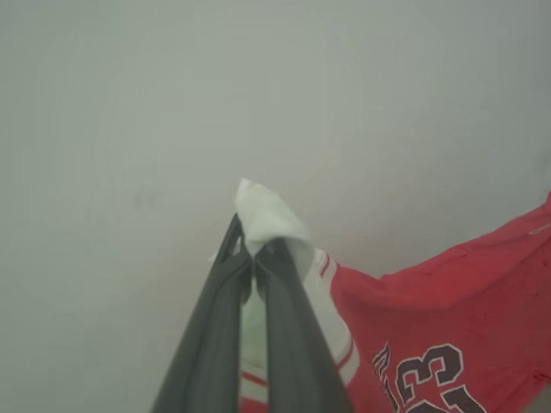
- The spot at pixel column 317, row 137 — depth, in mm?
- Depth: 307 millimetres.
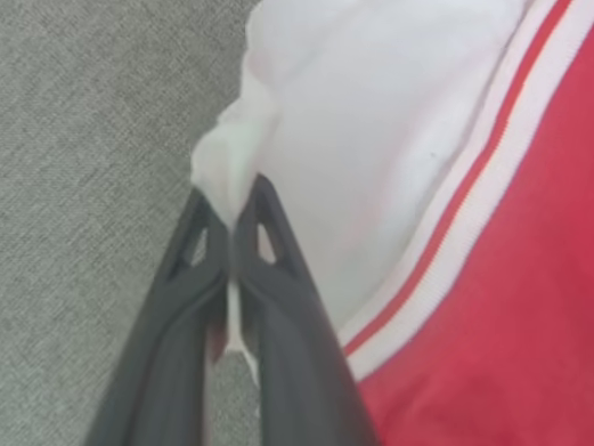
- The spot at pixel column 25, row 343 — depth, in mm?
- Depth: 172 millimetres.
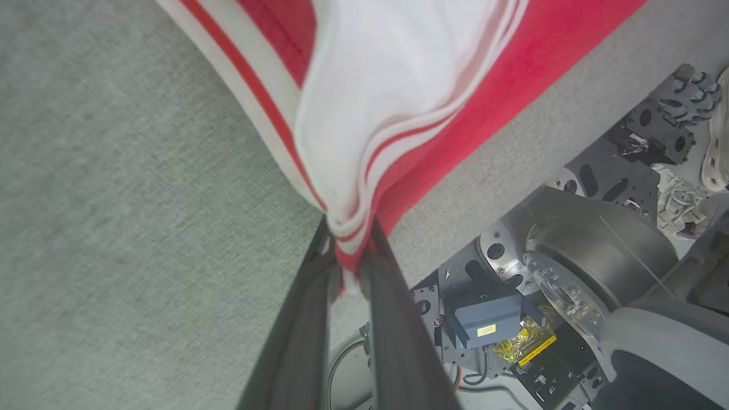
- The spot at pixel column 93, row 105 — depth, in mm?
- Depth: 78 millimetres.
